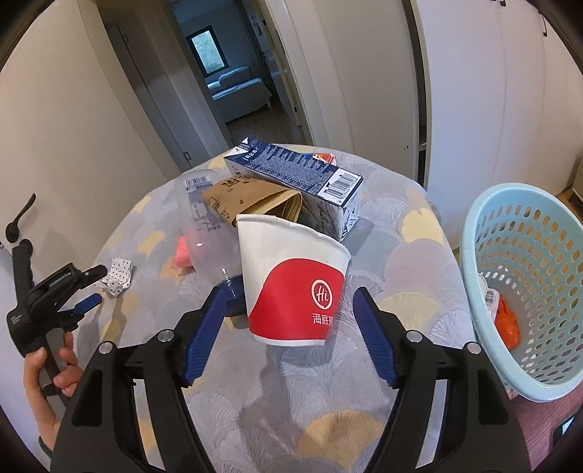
Check whether the distance from the camera to the blue carton at (295, 175) exceeds 71 millimetres.
Answer:
Yes
Which is more close to camera, the point at (363, 329) or the brown paper bag at (251, 198)? Answer in a sentence.
Answer:
When the point at (363, 329) and the brown paper bag at (251, 198) are compared by distance to the camera, the closer is the point at (363, 329).
camera to the open doorway at (233, 73) distance pls
Answer in a sentence.
Answer:
As far as I can tell, the open doorway at (233, 73) is 3421 millimetres from the camera.
Range to the point at (143, 158)? Answer in a sentence.
Answer:
As far as I can tell, the point at (143, 158) is 845 millimetres from the camera.
